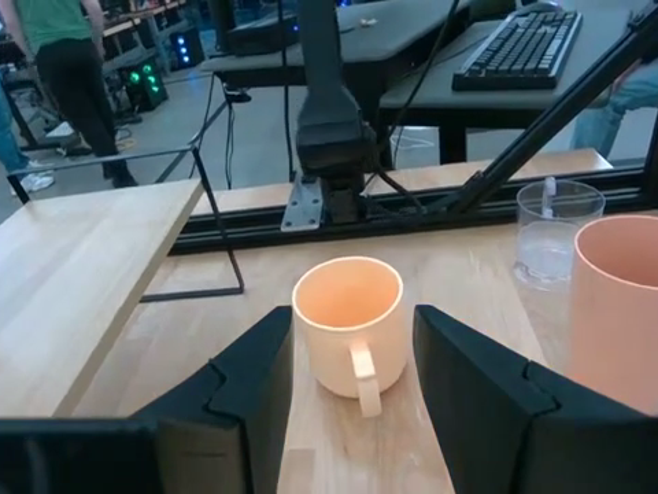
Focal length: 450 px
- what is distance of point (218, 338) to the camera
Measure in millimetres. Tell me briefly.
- Estimated at 455 millimetres.
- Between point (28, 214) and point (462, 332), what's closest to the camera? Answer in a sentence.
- Pretty sure it's point (462, 332).
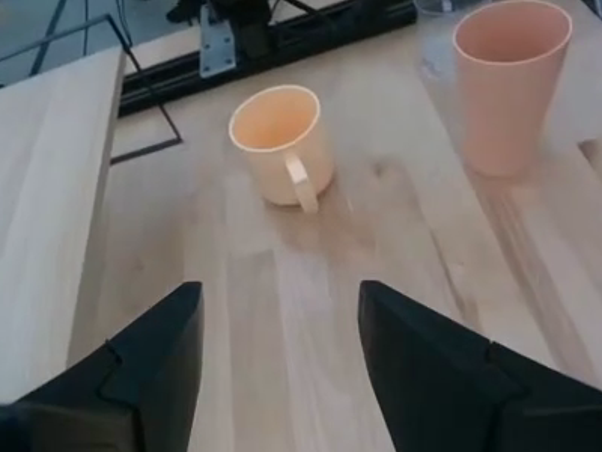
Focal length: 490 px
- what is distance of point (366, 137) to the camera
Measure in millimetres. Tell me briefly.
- Estimated at 526 millimetres.
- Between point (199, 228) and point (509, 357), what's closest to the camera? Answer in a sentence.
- Pretty sure it's point (509, 357).
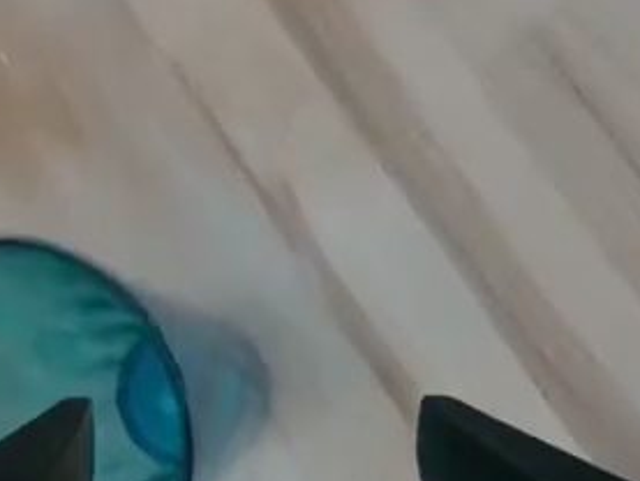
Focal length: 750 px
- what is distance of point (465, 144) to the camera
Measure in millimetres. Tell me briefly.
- Estimated at 304 millimetres.
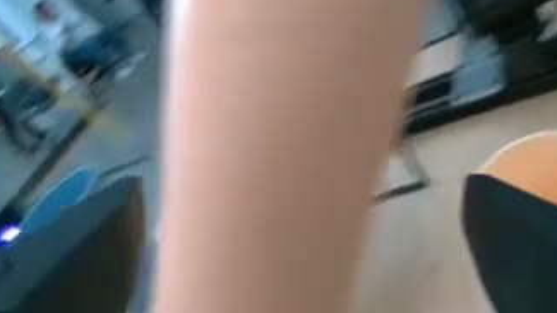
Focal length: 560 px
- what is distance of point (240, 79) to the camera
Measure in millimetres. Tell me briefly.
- Estimated at 134 millimetres.
